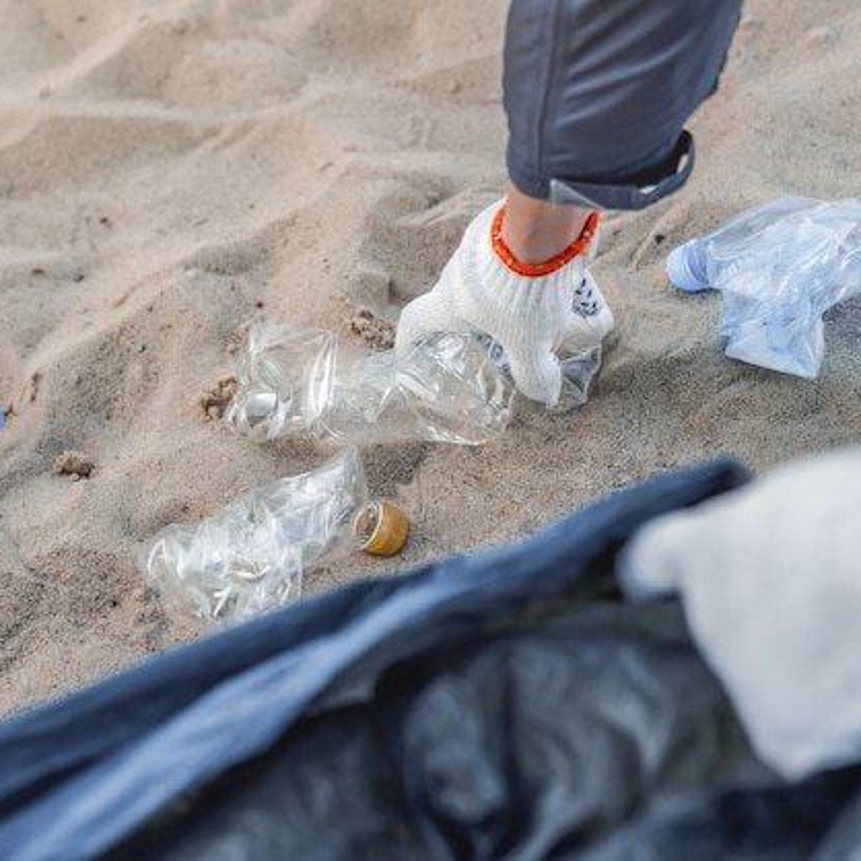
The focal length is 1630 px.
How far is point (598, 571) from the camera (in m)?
0.748
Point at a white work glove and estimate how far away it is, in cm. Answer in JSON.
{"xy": [808, 608], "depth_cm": 66.6}
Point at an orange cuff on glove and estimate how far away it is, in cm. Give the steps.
Position in the image: (548, 264)
Edges: (495, 250), (588, 246)
Size in pixels = sqrt((588 - 495)^2 + (250 - 246)^2) = 93 px
Real size ≈ 6.1 cm
Distance = focal length * real size / size in pixels = 1630 * 6.1 / 93 = 106.9 cm
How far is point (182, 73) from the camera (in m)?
1.412
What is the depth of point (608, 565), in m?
0.748
